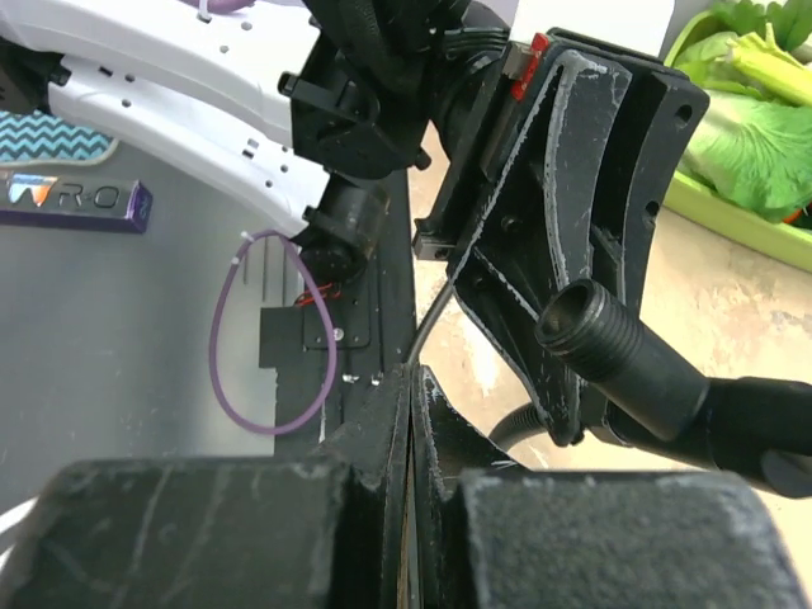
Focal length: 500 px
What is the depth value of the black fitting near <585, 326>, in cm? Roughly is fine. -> Its depth is about 12 cm.
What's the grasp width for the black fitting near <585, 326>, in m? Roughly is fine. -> roughly 0.02 m
